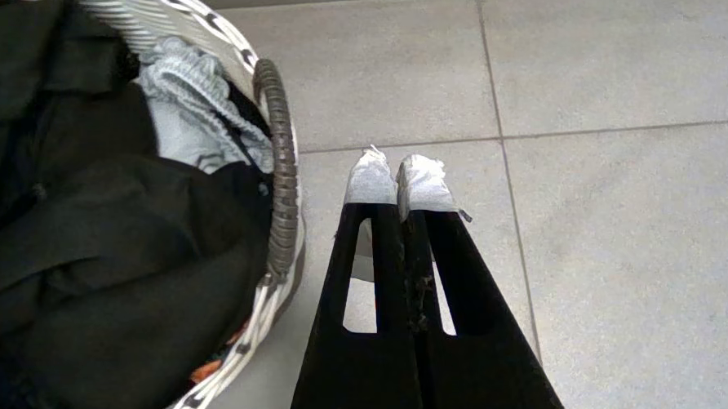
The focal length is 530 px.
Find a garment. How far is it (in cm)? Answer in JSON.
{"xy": [211, 139], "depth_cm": 43.4}
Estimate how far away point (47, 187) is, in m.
0.368
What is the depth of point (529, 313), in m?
0.626
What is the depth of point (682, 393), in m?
0.596
